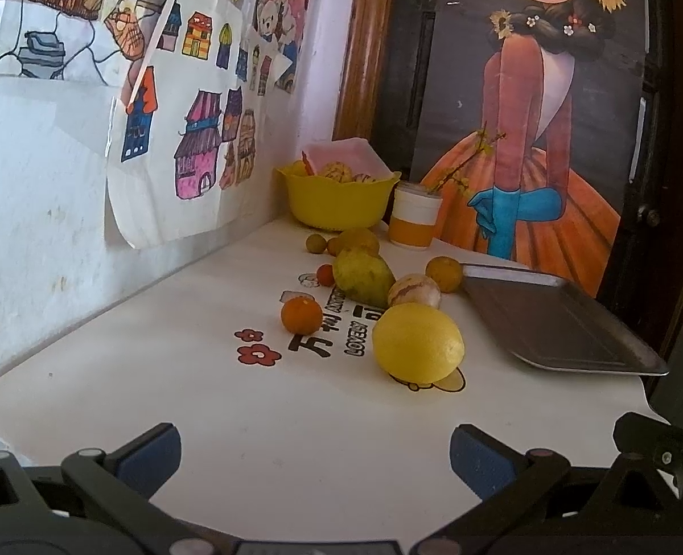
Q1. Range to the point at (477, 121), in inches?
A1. 38.3 in

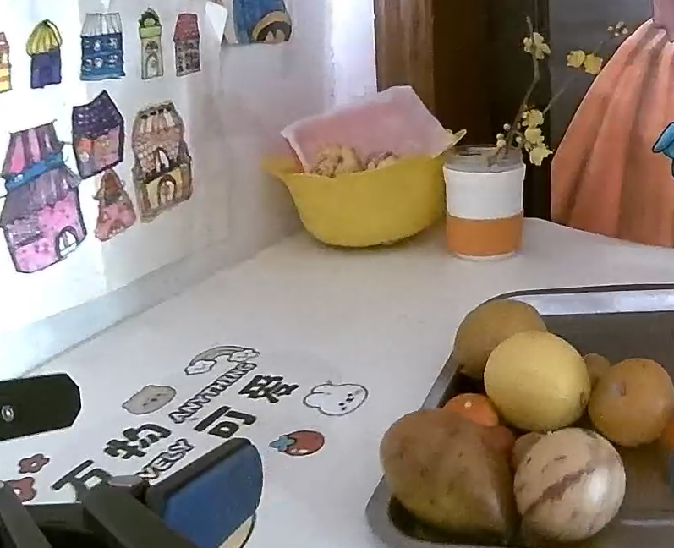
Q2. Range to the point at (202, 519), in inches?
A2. 4.1 in

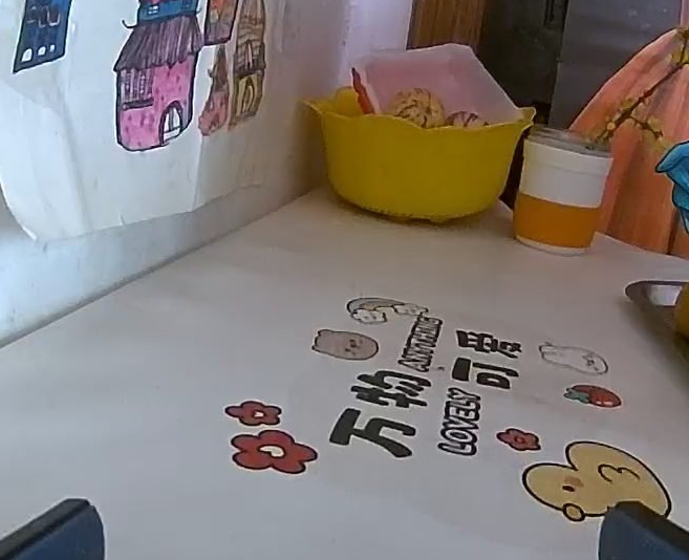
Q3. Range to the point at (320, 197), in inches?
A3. 30.0 in

